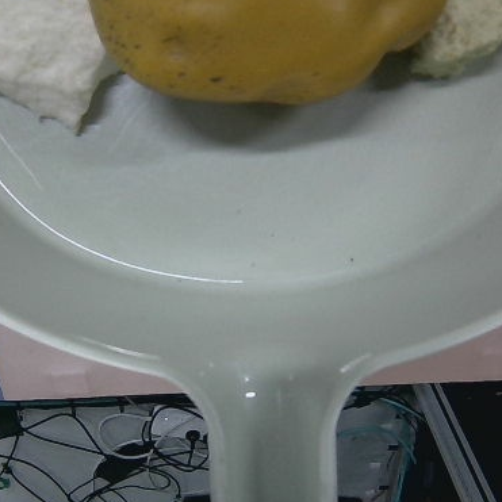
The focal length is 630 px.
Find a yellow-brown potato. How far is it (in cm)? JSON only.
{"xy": [229, 45], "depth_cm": 14.1}
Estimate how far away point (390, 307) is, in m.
0.17
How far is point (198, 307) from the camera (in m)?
0.18
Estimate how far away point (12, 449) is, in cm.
157.0
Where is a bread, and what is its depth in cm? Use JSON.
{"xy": [27, 42], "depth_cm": 18.0}
